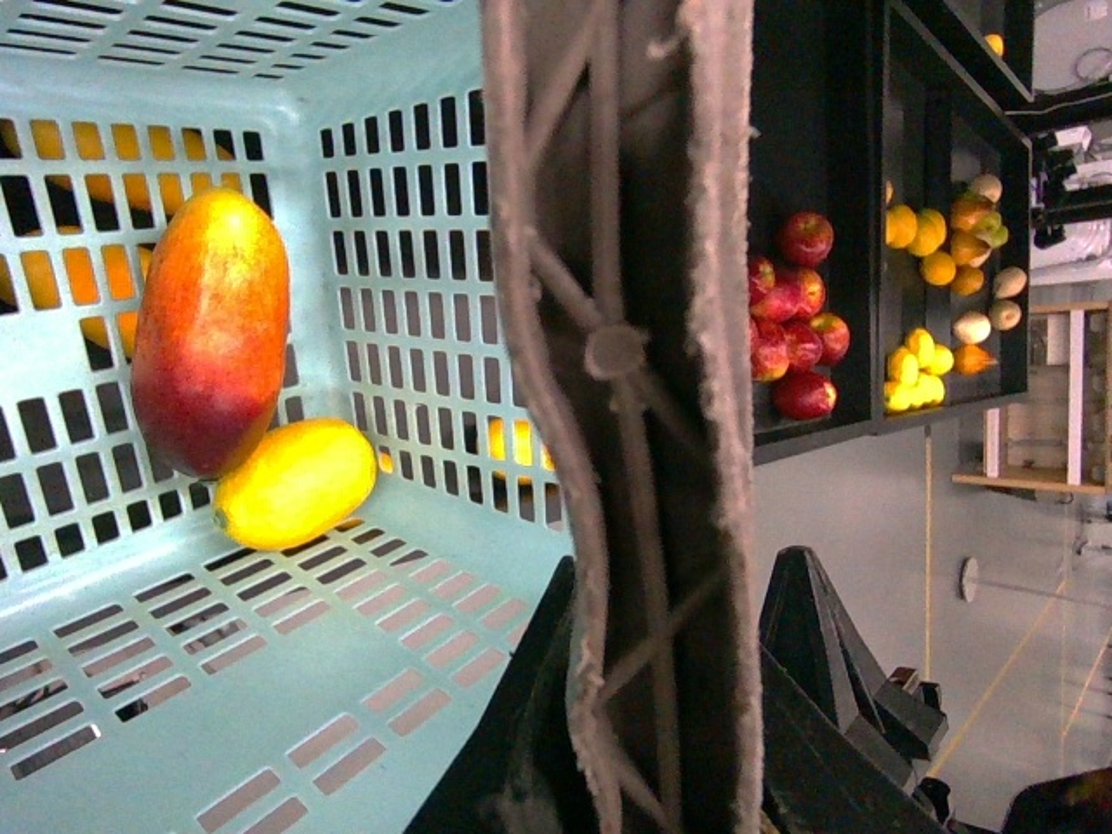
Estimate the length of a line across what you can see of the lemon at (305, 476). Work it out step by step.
Real size ≈ 7.5 cm
Edges: (240, 543), (355, 427)
Apparent size = √((355 − 240)² + (543 − 427)²) = 163 px
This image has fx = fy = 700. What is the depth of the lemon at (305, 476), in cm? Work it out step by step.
Depth = focal length × real size ÷ apparent size = 700 × 7.5 ÷ 163 = 32.2 cm
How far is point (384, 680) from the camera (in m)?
0.253
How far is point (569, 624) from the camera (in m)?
0.085
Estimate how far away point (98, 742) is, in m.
0.225
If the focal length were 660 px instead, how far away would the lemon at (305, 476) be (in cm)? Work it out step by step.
Depth = focal length × real size ÷ apparent size = 660 × 7.5 ÷ 163 = 30.4 cm
